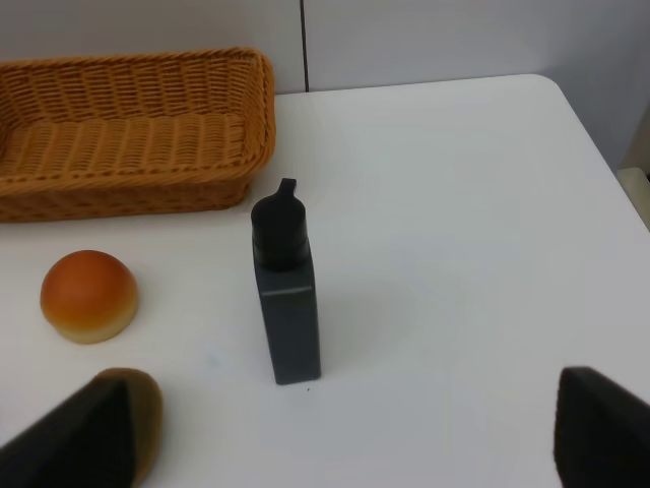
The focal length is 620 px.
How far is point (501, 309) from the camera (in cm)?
47.4
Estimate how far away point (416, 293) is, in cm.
48.6
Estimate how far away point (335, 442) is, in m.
0.402
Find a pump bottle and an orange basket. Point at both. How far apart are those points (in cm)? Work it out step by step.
Pump bottle: pixel (286, 306), depth ≈ 36.4 cm
Orange basket: pixel (133, 133), depth ≈ 63.8 cm
Gap across the image ≈ 23.1 cm
Depth gap = 63.8 − 36.4 = 27.4 cm
Distance = √(gap across the image² + depth gap²) = √(23.1² + 27.4²) = 35.8 cm
